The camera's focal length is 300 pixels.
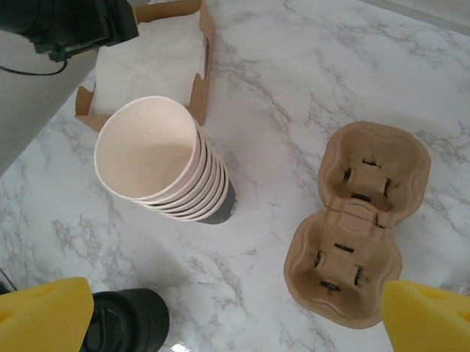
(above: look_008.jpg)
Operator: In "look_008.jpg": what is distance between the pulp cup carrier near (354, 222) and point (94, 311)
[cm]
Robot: 29.0 cm.
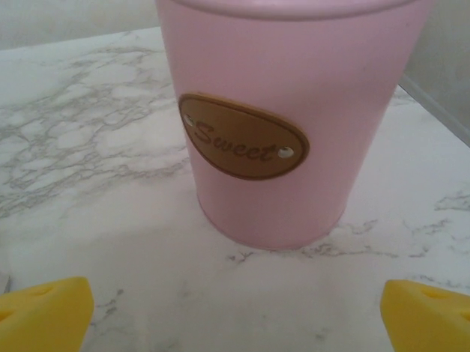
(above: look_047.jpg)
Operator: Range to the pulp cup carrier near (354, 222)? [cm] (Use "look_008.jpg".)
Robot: 30.5 cm.
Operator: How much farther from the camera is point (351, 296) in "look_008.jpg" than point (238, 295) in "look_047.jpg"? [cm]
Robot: 15.4 cm.
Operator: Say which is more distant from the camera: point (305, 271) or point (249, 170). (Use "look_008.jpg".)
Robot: Point (249, 170).
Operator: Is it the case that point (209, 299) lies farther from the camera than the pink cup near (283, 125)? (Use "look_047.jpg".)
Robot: Yes.
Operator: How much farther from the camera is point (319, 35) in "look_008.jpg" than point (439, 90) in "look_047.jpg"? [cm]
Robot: 15.0 cm.
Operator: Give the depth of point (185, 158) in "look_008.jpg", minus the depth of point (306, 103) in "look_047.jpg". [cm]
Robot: 23.5 cm.
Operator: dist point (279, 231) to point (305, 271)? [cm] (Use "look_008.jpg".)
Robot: 7.8 cm.
